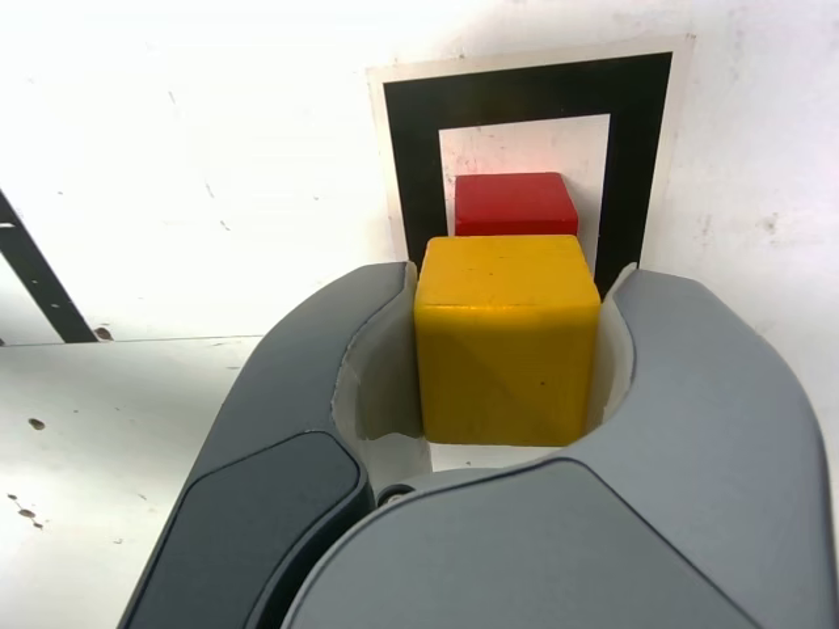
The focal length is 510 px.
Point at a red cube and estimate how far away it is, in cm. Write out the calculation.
Location: (515, 205)
Opposite edges: (455, 203), (573, 203)
Apparent size = 573 − 455 = 118 px
Actual size ≈ 4.0 cm
Distance = focal length × actual size ÷ apparent size = 510 × 4.0 ÷ 118 = 17.3 cm
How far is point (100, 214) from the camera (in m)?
0.220
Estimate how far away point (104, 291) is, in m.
0.245
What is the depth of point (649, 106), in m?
0.178
